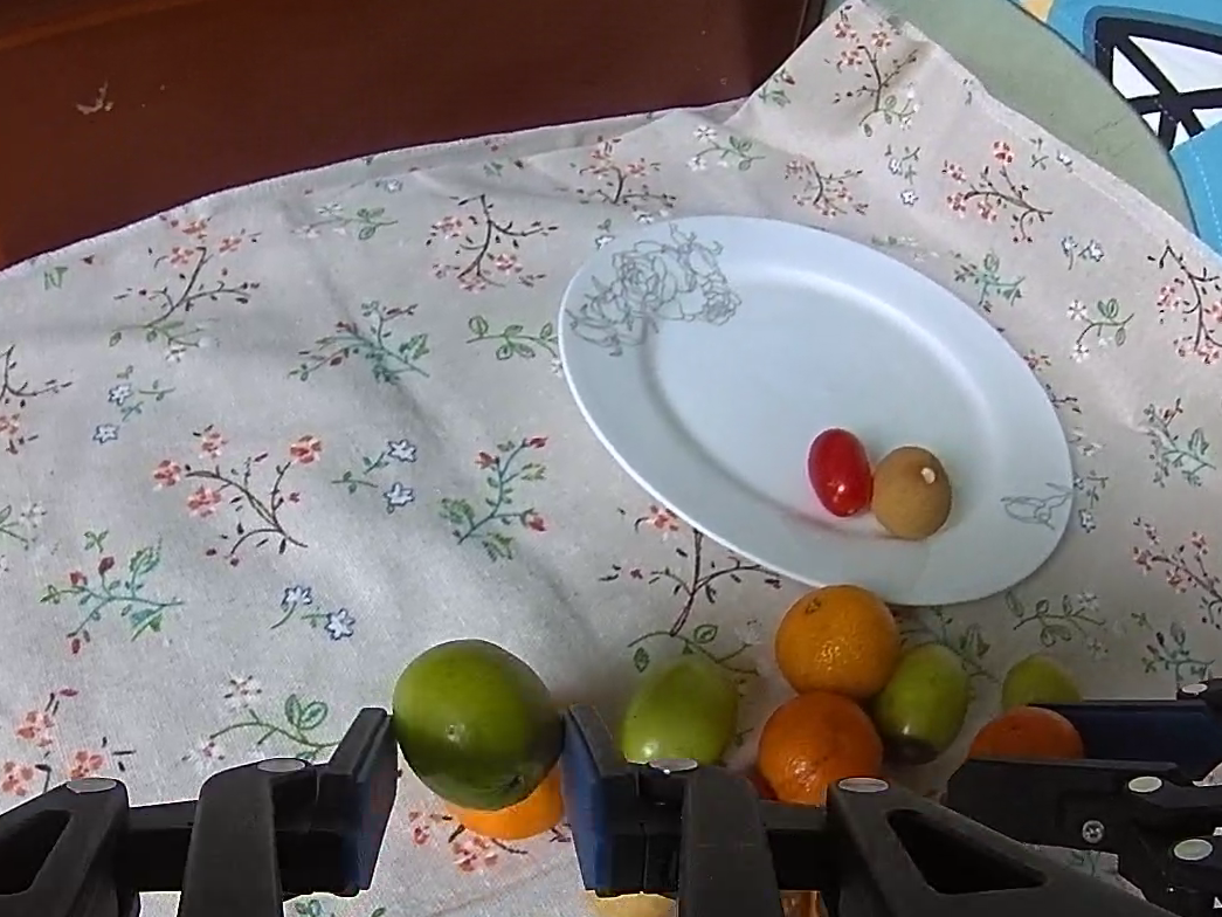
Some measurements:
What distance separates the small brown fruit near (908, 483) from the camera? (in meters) Depth: 0.246 meters.
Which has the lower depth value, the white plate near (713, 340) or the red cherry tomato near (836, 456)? The red cherry tomato, by the look of it.
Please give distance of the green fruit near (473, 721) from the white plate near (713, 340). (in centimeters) About 22.2 centimeters, straight-line.
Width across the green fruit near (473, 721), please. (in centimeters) The green fruit near (473, 721): about 3.0 centimeters.
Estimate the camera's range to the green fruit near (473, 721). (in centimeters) Estimated at 14.0 centimeters.
